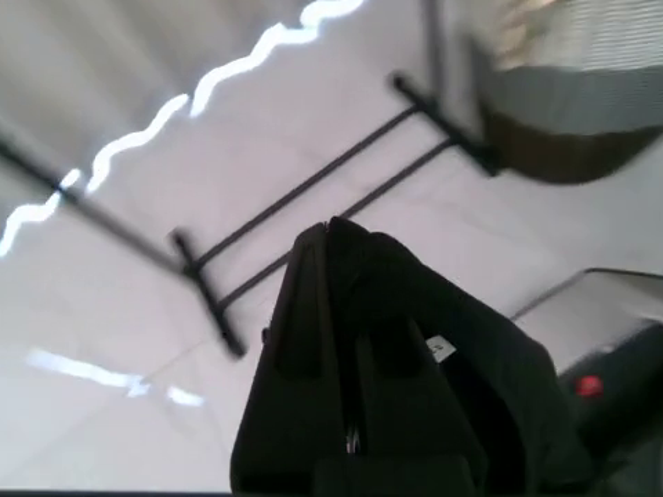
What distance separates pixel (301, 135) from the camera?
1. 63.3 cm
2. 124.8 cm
2
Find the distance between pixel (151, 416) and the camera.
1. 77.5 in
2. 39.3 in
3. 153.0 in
2
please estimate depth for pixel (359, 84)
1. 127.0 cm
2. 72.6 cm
1
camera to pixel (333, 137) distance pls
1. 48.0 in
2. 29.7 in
1
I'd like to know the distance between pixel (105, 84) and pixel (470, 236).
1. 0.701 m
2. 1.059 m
2
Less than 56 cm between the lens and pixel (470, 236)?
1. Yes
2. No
2
